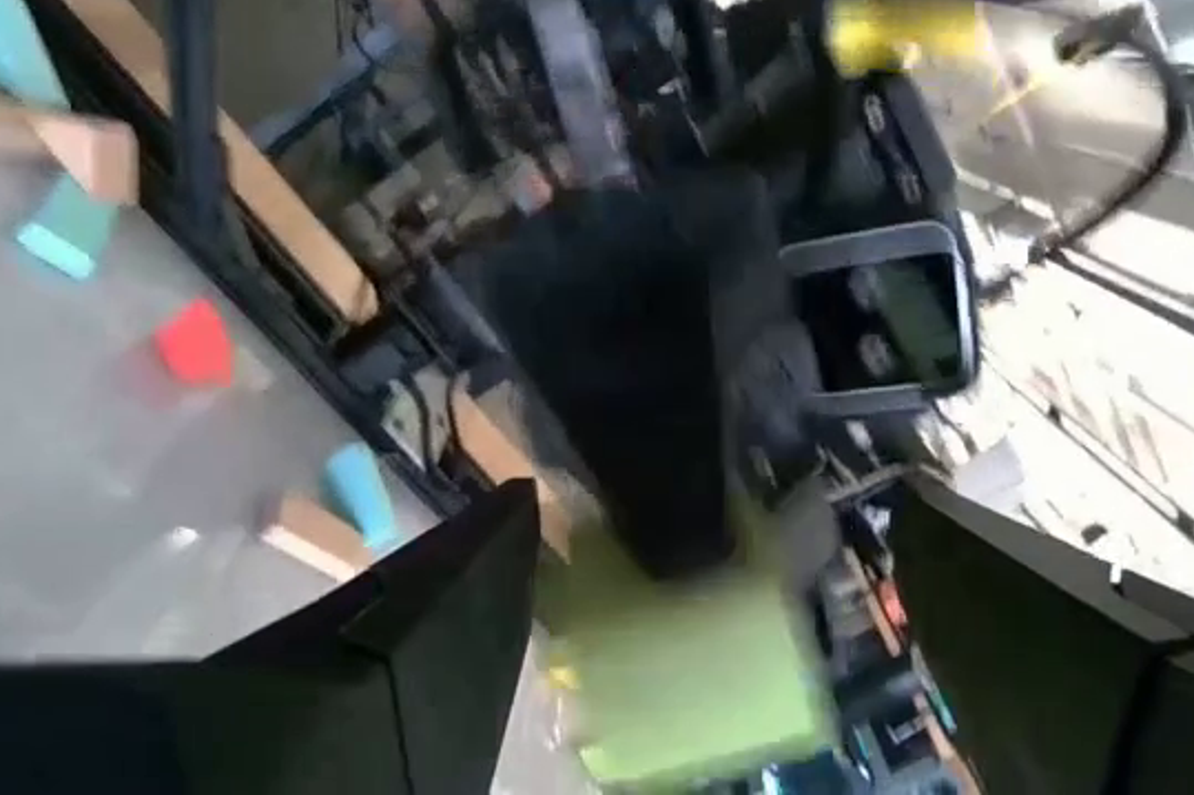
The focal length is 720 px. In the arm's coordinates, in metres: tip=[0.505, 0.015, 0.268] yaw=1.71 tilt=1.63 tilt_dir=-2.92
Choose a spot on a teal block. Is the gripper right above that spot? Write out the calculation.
Teal block: at (65, 238)
Going straight down, the gripper lands at: (705, 514)
Error right in the image ≈ -0.192 m
Error up in the image ≈ 0.269 m
Image right, in the arm's axes = (cos(yaw), sin(yaw)) = (cos(1.71), sin(1.71)) = (-0.139, 0.990)
Image up, in the arm's axes = (-sin(yaw), cos(yaw)) = (-0.990, -0.139)
Move = error right × image right + error up × image up = -0.192 × (-0.139, 0.990) + 0.269 × (-0.990, -0.139) = (-0.240, -0.227) m
Goal = tip + move = (0.505, 0.015) + (-0.240, -0.227) = (0.265, -0.212) m
Distance to move = √((-0.240)² + (-0.227)²) = 0.330 m
Lined up (within 0.02 m)? 0.330 ≥ 0.02, so no
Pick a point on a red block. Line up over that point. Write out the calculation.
Red block: at (191, 339)
Going straight down, the gripper lands at: (705, 514)
Error right in the image ≈ -0.120 m
Error up in the image ≈ 0.287 m
Image right, in the arm's axes = (cos(yaw), sin(yaw)) = (cos(1.71), sin(1.71)) = (-0.139, 0.990)
Image up, in the arm's axes = (-sin(yaw), cos(yaw)) = (-0.990, -0.139)
Move = error right × image right + error up × image up = -0.120 × (-0.139, 0.990) + 0.287 × (-0.990, -0.139) = (-0.267, -0.159) m
Goal = tip + move = (0.505, 0.015) + (-0.267, -0.159) = (0.238, -0.144) m
Distance to move = √((-0.267)² + (-0.159)²) = 0.311 m
Already lined up (within 0.02 m)? 0.311 ≥ 0.02, so no
